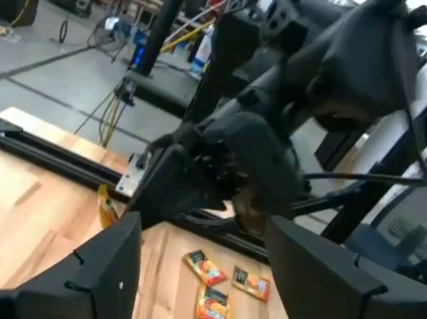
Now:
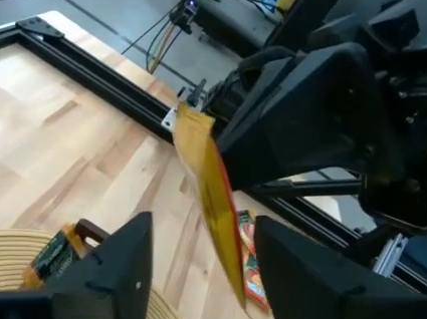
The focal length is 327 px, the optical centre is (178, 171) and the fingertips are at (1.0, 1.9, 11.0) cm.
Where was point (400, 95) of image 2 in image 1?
[209, 166]
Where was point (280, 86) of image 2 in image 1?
[155, 168]
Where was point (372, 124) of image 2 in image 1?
[201, 183]
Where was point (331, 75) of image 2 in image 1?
[175, 161]
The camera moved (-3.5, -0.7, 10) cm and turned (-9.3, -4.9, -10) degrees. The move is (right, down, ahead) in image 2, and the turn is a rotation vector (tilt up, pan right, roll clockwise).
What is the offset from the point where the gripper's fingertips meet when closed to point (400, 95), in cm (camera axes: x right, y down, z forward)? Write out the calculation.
In image 1: (209, 166)
Lens distortion: small
Without the rotation = (209, 166) rotated by (9.3, 4.9, 10) degrees = (243, 120)
Disparity in x = 243 - 400 = -157 px
Pixels from centre = 243 - 178 = 65 px
Depth = (focal length × move right - pixels from centre × move ahead) / disparity = (327 × (-3.5) - 65 × 10) / (-157) = (-1144.5 - 650) / (-157) = -1794.5 / (-157) = 11.4 cm
Right of the camera = (x - centre x) × depth / focal length = (400 - 178) × 11.4 / 327 = 7.7 cm
Down from the camera = (y - centre y) × depth / focal length = (95 - 171) × 11.4 / 327 = -2.6 cm
From the fingertips = (right, down, depth) - fingertips = (7.7, -2.6, 11.4) - (1.0, 1.9, 11.0) = (6.7, -4.5, 0.4) cm
Would closing now pinch that exact spot? no
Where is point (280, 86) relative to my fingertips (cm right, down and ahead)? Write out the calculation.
In image 1: (155, 168)
Lens distortion: small
Without the rotation = (155, 168) rotated by (9.3, 4.9, 10) degrees = (188, 113)
Disparity in x = 188 - 280 = -92 px
Pixels from centre = 188 - 178 = 10 px
Depth = (focal length × move right - pixels from centre × move ahead) / disparity = (327 × (-3.5) - 10 × 10) / (-92) = (-1144.5 - 100) / (-92) = -1244.5 / (-92) = 13.5 cm
Right of the camera = (x - centre x) × depth / focal length = (280 - 178) × 13.5 / 327 = 4.2 cm
Down from the camera = (y - centre y) × depth / focal length = (86 - 171) × 13.5 / 327 = -3.5 cm
From the fingertips = (right, down, depth) - fingertips = (4.2, -3.5, 13.5) - (1.0, 1.9, 11.0) = (3.2, -5.4, 2.5) cm
Would closing now pinch that exact spot? no
